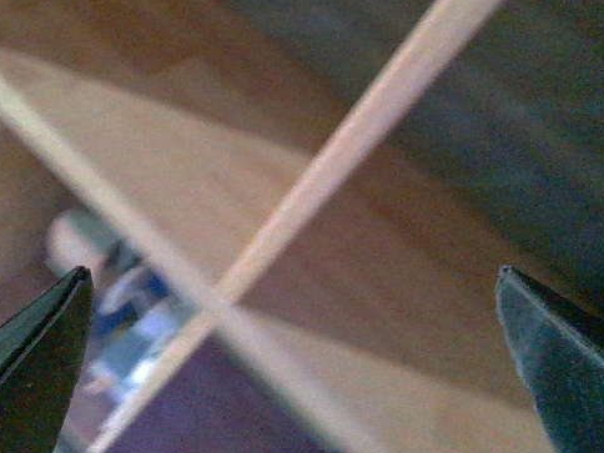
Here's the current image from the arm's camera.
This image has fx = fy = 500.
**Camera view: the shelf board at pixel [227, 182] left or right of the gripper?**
The answer is left.

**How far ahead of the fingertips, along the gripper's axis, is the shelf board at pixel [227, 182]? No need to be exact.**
Approx. 11 in.

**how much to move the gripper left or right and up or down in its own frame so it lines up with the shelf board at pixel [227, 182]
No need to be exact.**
You'd move 1 in to the left and 6 in down.

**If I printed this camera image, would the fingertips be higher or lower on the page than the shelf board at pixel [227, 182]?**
In the camera image, the fingertips appear lower than the shelf board at pixel [227, 182].

